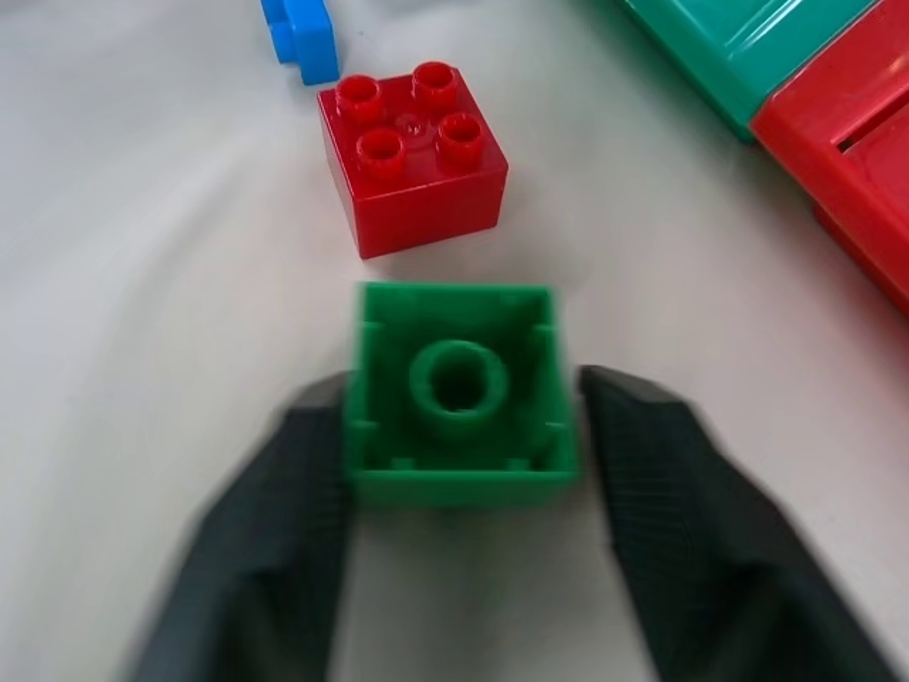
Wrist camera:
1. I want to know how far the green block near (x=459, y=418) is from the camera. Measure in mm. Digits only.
89
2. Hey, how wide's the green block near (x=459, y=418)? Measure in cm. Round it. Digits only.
3
